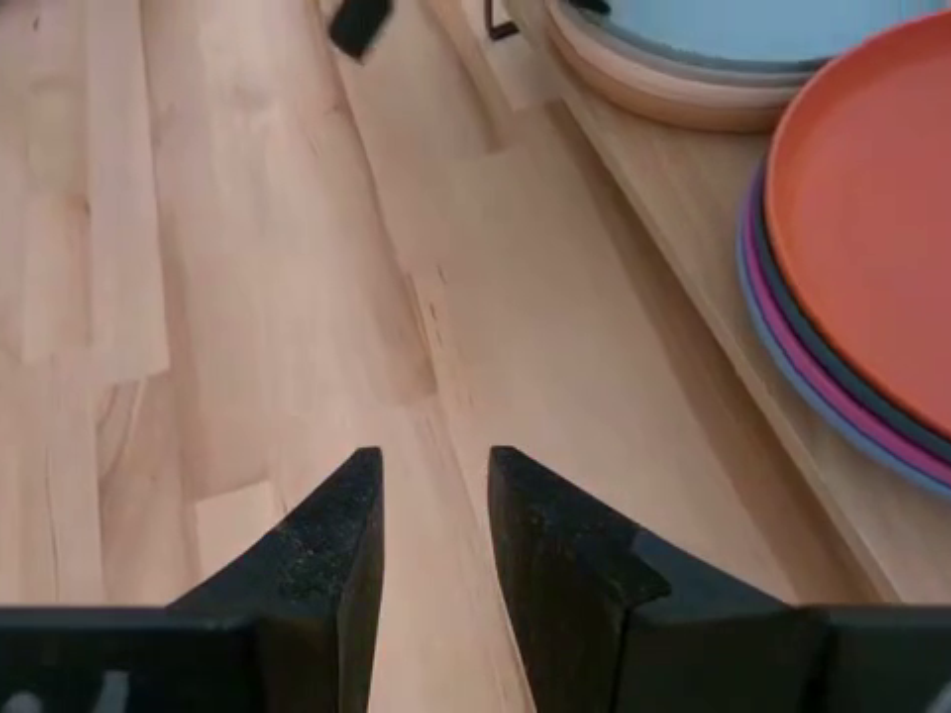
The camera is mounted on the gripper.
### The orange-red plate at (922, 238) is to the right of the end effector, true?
Yes

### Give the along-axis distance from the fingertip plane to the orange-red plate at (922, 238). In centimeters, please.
Close to 13.8 centimeters.

